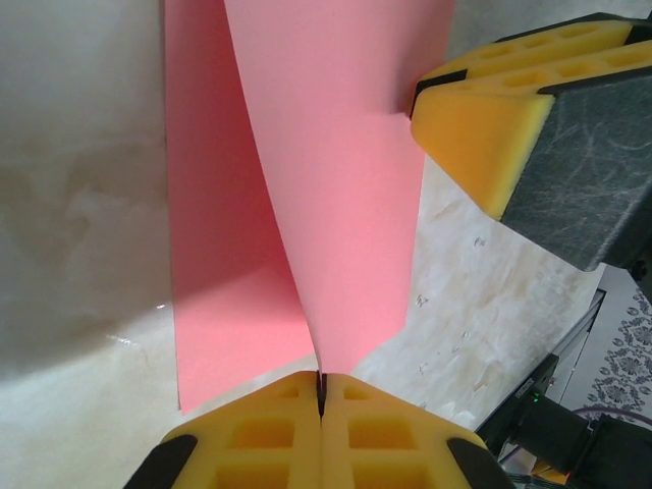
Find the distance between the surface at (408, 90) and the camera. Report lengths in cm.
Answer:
13.5 centimeters.
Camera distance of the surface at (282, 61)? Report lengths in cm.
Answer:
10.0 centimeters.
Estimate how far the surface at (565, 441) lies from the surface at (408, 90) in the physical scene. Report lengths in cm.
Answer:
42.0 centimeters.
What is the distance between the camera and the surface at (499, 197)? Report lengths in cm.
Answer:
11.0 centimeters.
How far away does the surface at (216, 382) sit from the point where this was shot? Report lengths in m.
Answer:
0.123 meters.
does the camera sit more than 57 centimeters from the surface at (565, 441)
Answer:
No.
